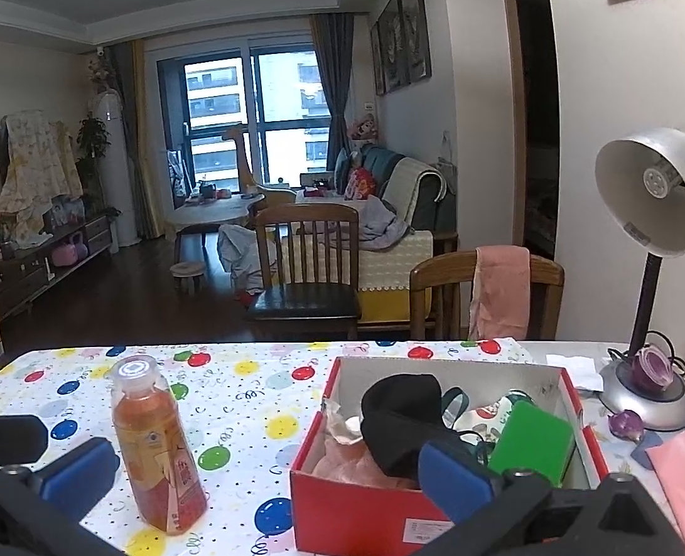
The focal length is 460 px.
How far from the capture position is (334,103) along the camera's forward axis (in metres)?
4.73

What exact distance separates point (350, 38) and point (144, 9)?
2101mm

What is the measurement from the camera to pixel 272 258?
2102 mm

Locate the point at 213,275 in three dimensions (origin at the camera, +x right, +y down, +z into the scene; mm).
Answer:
(-996, -25, 3547)

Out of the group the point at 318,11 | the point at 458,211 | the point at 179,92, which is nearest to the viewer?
the point at 458,211

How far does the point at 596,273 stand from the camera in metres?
1.02

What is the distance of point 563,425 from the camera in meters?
0.42

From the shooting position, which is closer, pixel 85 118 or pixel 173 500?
pixel 173 500

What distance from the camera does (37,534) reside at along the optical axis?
5.3 centimetres

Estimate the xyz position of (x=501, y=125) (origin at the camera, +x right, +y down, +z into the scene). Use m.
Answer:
(0.776, -0.737, 2.080)

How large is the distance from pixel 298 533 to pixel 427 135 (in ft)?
8.42

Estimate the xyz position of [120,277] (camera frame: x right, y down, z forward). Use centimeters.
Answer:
(-185.2, -3.3, 364.8)

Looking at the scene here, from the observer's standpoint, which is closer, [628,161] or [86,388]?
[628,161]

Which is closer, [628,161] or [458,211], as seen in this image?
[628,161]

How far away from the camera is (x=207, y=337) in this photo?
249.8 centimetres

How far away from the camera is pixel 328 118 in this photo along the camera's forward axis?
192.11 inches

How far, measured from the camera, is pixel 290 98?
483.5 centimetres

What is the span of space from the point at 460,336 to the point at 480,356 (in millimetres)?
544

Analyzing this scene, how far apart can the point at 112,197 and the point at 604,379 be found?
4824 mm

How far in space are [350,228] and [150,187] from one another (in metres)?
3.52

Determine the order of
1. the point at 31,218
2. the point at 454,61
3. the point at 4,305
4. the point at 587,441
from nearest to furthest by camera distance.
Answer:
1. the point at 587,441
2. the point at 454,61
3. the point at 4,305
4. the point at 31,218

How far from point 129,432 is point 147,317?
2683 millimetres

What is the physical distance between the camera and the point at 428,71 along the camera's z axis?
2.43 metres
